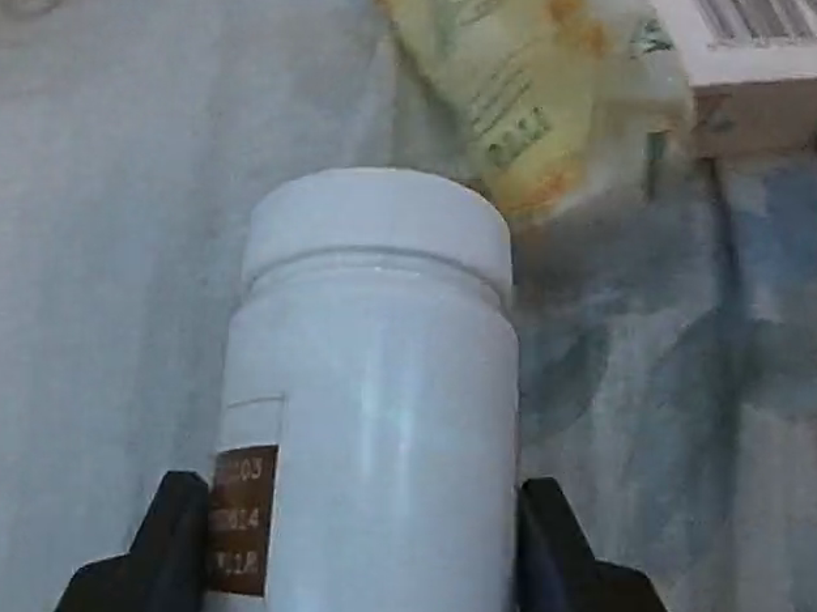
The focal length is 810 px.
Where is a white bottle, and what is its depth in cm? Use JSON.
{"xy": [357, 607], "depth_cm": 8.4}
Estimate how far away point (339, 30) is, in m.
0.18
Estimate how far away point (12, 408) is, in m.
0.15
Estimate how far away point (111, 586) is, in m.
0.09
